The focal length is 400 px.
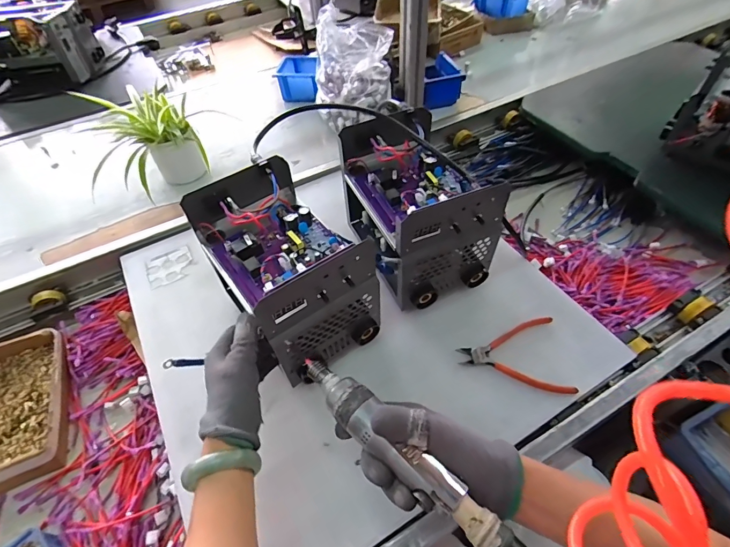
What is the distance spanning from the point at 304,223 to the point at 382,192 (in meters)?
0.117

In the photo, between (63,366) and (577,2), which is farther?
(577,2)

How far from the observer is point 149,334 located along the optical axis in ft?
1.965

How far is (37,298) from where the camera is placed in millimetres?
668

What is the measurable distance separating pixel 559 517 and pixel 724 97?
29.00 inches

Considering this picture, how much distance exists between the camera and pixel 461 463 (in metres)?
0.332

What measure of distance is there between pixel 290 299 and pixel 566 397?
14.53 inches

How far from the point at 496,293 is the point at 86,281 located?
27.75 inches

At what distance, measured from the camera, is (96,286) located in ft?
2.352

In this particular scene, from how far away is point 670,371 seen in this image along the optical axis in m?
0.517

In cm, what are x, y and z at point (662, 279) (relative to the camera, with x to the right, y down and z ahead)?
(50.5, 1.0, 67.5)

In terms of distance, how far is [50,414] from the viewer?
572mm

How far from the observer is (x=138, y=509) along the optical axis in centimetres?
51.4

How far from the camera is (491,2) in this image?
46.12 inches

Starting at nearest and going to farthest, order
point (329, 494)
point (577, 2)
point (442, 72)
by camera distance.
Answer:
point (329, 494) → point (442, 72) → point (577, 2)

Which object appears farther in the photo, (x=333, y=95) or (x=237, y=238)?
(x=333, y=95)

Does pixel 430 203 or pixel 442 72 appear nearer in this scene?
pixel 430 203

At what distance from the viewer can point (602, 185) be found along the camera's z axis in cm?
82.3

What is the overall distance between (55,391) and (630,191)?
1.057 meters

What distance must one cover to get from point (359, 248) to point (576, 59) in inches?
46.86

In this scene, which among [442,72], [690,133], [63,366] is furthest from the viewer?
[442,72]

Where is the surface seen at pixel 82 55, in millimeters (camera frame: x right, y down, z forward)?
(-765, -590, 1067)

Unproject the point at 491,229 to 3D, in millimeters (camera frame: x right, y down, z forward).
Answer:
(168, -59, 528)
